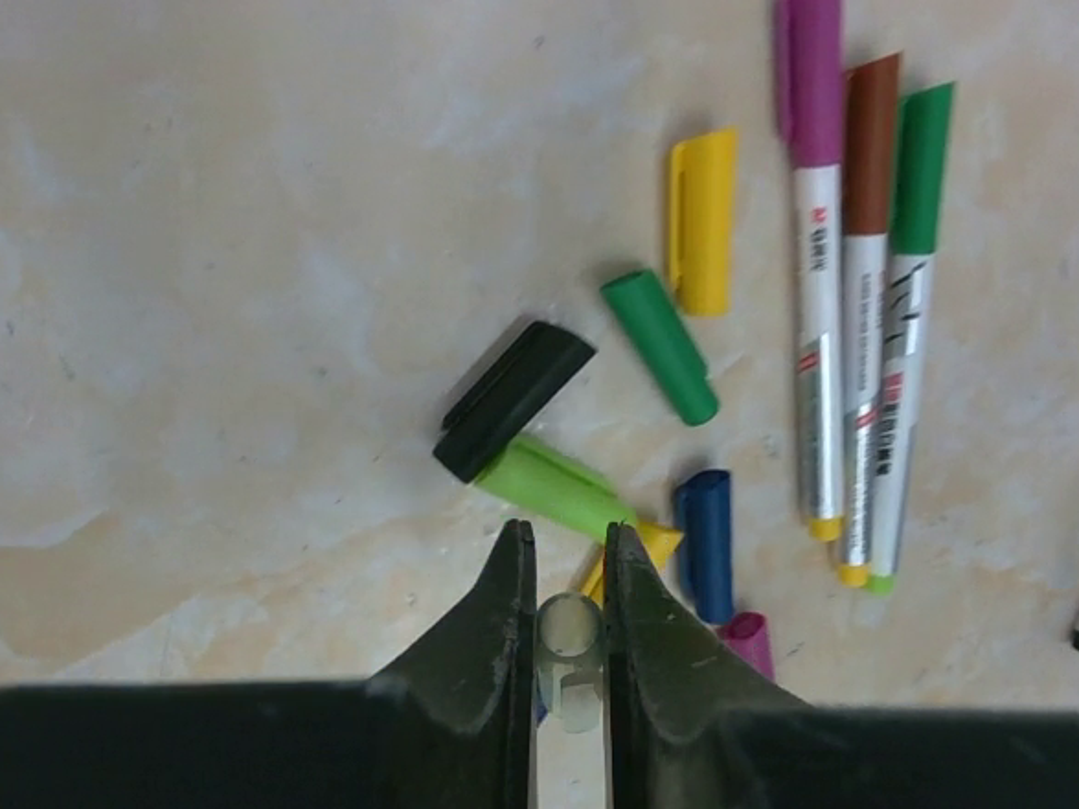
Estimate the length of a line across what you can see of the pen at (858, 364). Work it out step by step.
Real size ≈ 13.9 cm
Edges: (848, 585), (874, 62)
Size in pixels = √((874 - 848)² + (585 - 62)²) = 524 px
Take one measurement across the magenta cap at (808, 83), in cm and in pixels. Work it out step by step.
Real size ≈ 1.4 cm
Edges: (778, 83), (842, 83)
Size in pixels = 842 - 778 = 64 px
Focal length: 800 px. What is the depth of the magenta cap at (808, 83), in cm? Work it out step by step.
Distance from the camera = focal length × real size / size in pixels = 800 × 1.4 / 64 = 17.5 cm
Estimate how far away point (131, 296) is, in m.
0.145
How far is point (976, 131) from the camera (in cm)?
21.5
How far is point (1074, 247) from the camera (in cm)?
24.3
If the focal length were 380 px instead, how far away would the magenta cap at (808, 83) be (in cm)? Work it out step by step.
Distance from the camera = focal length × real size / size in pixels = 380 × 1.4 / 64 = 8.3 cm
